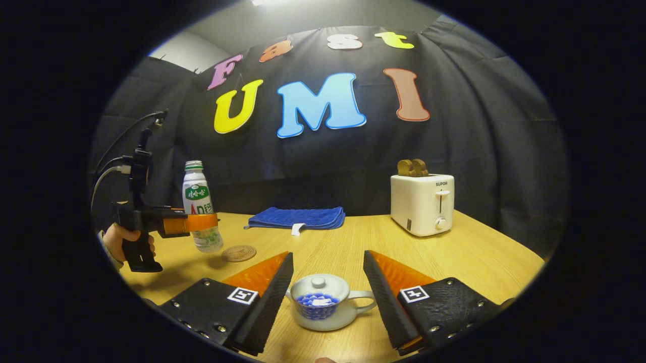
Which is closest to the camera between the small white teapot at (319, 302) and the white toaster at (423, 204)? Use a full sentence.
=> Of the two, the small white teapot at (319, 302) and the white toaster at (423, 204), the one nearest the camera is the small white teapot.
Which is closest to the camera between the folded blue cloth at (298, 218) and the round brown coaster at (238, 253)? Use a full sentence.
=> Of the two, the folded blue cloth at (298, 218) and the round brown coaster at (238, 253), the one nearest the camera is the round brown coaster.
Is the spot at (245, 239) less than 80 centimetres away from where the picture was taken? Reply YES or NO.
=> YES
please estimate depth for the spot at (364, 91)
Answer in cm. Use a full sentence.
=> The camera sees the spot at (364, 91) at a depth of 55.4 centimetres.
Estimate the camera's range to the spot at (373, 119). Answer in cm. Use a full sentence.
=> The spot at (373, 119) has a depth from the camera of 56.0 centimetres.
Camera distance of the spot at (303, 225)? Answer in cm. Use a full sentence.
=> The camera is separated from the spot at (303, 225) by 49.1 centimetres.
